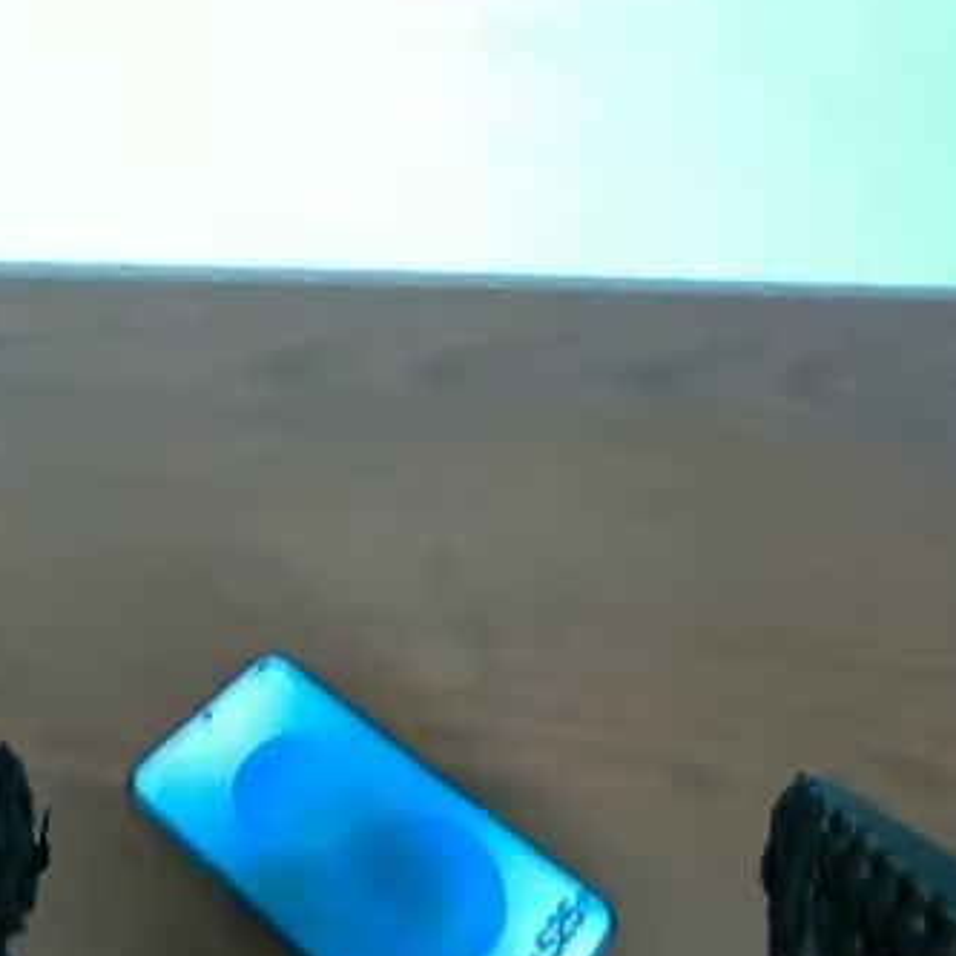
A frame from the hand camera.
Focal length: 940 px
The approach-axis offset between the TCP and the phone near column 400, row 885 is 5.6 in.
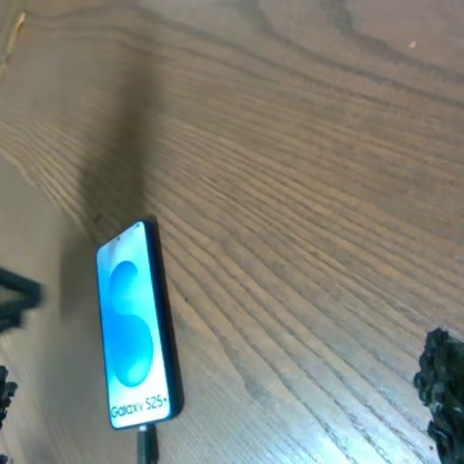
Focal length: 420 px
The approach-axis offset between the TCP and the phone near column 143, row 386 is 6.4 in.
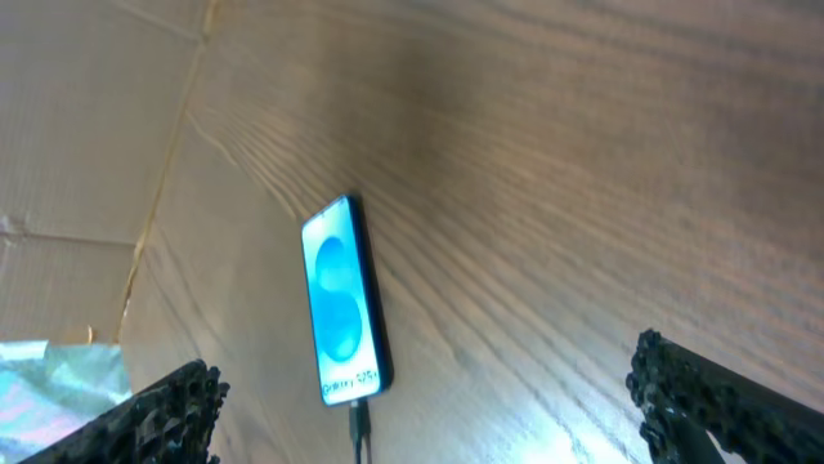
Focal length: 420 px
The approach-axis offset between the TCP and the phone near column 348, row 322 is 7.4 in.
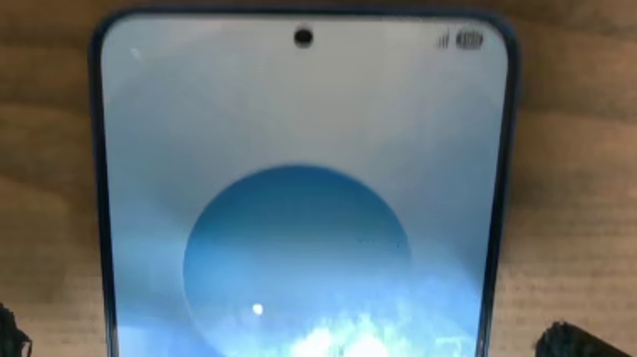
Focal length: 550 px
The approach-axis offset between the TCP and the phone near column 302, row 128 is 0.8 in.
